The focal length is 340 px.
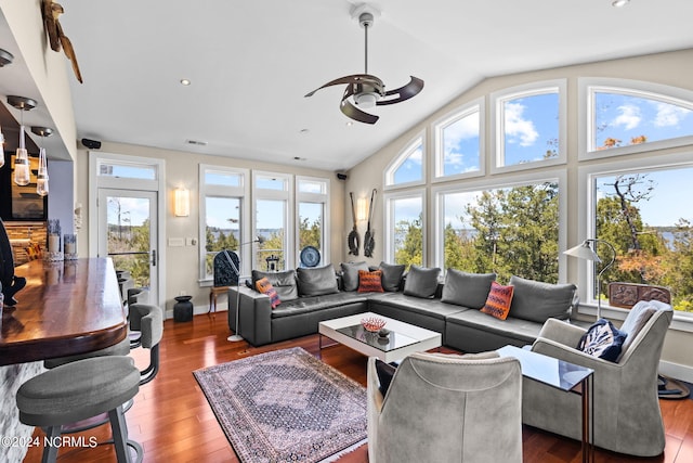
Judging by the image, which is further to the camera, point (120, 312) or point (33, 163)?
point (33, 163)

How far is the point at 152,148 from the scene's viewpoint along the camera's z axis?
5.11m

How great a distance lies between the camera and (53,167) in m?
3.70

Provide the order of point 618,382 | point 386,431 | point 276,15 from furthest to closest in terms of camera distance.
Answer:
point 276,15
point 618,382
point 386,431

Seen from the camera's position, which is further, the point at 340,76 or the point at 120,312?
the point at 340,76

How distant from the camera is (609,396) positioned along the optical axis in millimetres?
2129

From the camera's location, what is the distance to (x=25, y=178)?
2.03m

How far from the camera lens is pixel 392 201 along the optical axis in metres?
6.29

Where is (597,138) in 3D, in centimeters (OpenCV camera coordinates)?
(278, -103, 381)

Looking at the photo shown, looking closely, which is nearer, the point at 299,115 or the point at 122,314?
the point at 122,314

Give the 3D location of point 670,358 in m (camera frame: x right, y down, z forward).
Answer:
(3.06, 1.19, 3.24)

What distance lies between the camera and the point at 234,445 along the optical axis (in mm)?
2203

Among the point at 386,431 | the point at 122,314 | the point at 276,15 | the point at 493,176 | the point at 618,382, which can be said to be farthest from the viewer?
the point at 493,176

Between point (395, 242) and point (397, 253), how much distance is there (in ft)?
0.66

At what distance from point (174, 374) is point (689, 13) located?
5.25 meters

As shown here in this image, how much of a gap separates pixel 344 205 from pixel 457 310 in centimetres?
369

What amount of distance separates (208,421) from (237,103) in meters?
3.45

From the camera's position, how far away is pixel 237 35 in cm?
315

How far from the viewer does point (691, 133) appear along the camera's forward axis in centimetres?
317

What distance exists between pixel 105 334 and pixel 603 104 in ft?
15.7

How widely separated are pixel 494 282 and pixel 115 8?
454cm

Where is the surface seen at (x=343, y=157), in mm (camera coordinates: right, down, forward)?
(-51, -1384, 6461)

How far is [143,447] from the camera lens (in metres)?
2.20
